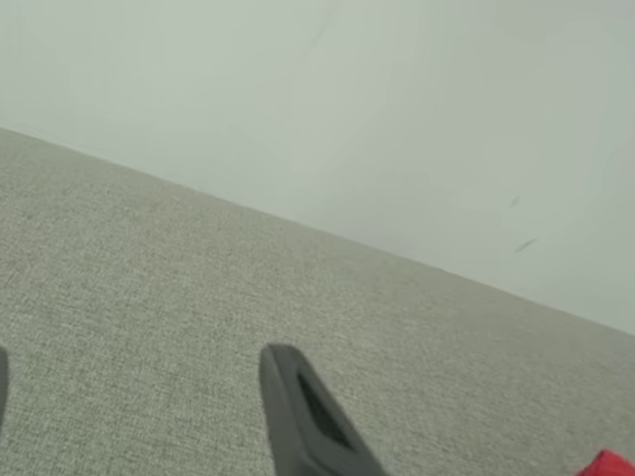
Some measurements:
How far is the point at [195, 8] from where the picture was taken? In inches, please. Approximately 21 in
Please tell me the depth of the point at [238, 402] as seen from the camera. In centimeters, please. Approximately 24 cm
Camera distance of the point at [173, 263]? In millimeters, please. Approximately 311 mm
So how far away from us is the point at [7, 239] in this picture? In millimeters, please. Approximately 271 mm
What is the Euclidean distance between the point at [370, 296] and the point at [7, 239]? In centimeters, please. Approximately 20 cm
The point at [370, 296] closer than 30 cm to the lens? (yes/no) No
